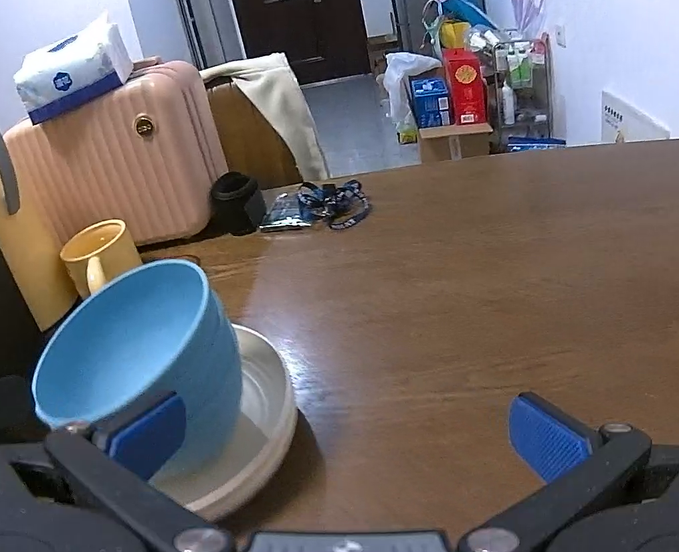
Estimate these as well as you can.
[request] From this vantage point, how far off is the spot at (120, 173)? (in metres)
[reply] 0.617 metres
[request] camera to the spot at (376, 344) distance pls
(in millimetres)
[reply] 444 millimetres
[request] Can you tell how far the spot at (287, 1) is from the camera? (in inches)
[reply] 172.6 inches
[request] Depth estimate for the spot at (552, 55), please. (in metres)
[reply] 1.854 metres
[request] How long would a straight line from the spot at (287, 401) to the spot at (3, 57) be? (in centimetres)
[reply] 320.0 centimetres
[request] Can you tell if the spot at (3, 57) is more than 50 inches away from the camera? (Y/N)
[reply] Y
